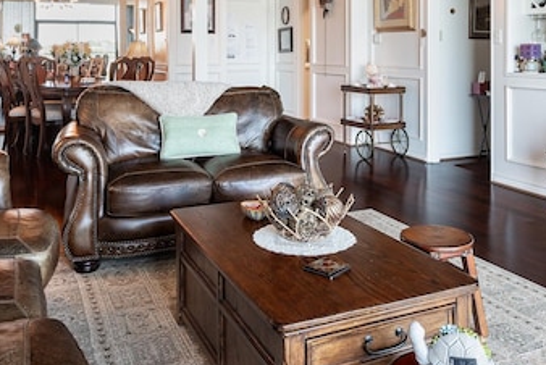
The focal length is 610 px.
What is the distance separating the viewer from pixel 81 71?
940 centimetres

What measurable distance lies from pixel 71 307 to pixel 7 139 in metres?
5.38

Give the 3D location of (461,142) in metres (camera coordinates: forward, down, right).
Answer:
(6.67, -0.44, 2.09)

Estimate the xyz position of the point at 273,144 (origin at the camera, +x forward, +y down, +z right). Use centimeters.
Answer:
(409, -26, 1)

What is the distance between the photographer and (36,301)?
70.6 inches

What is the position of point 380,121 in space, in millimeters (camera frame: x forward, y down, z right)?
(6735, -682, 1203)

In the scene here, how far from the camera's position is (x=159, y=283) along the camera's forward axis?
3128 millimetres

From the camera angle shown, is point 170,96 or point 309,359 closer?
point 309,359

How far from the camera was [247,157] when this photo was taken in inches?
149

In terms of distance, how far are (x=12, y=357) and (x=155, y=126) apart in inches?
108

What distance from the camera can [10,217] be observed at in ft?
7.91

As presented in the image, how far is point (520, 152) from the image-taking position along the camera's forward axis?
16.8 ft

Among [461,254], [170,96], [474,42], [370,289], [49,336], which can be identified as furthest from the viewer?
[474,42]

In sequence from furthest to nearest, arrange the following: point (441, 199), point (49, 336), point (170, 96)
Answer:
1. point (441, 199)
2. point (170, 96)
3. point (49, 336)

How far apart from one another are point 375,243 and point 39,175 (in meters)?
4.43

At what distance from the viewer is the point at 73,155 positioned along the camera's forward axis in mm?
3177

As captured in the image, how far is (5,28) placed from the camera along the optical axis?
10316mm

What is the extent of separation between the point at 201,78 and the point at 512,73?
137 inches

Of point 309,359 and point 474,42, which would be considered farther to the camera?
point 474,42

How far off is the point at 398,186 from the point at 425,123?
1436 mm

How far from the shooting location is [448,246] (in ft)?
7.53

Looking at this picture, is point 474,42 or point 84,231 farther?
point 474,42

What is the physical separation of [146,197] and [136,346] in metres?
0.98
